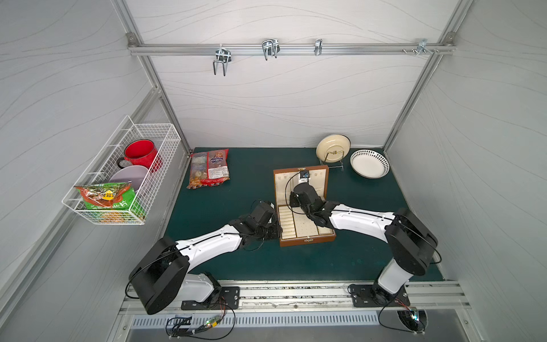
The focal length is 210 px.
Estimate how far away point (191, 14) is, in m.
0.760
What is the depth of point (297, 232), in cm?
84.9
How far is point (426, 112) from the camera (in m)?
0.931
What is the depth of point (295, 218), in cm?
89.0
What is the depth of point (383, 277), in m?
0.622
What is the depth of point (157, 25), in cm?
78.5
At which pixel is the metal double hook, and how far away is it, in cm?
(223, 55), 79.8 cm
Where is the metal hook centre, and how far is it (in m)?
(271, 47), 0.784 m
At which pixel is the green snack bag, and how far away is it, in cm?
(117, 196), 54.4 cm
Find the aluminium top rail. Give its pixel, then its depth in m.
(135, 49), 0.781 m
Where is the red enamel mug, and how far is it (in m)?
(144, 152), 0.664 m
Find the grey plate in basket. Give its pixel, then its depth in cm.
(135, 175), 67.5 cm
